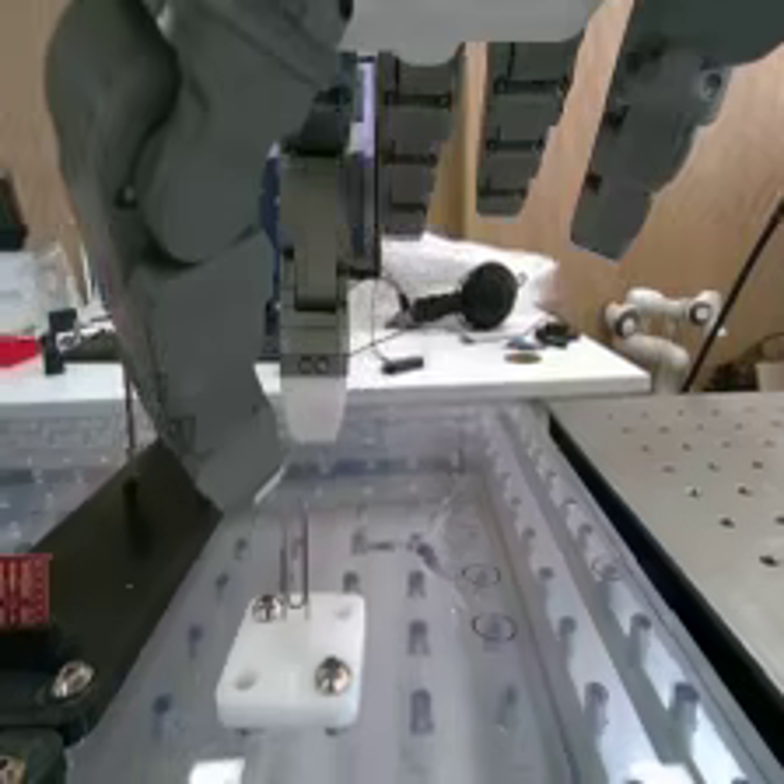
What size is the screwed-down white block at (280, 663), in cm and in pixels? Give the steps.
Physical size ≈ 3.8 cm
Edge pixels: (229, 663), (362, 663)
Size in the image = 362 − 229 = 133 px
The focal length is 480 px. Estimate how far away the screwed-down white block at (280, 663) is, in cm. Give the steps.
Distance from the camera = focal length × physical size / size in the image = 480 × 3.8 / 133 = 13.7 cm
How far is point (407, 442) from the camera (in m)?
0.295
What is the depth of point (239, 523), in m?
0.218
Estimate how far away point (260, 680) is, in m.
0.132
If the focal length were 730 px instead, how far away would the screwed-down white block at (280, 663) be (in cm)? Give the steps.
Distance from the camera = focal length × physical size / size in the image = 730 × 3.8 / 133 = 20.9 cm
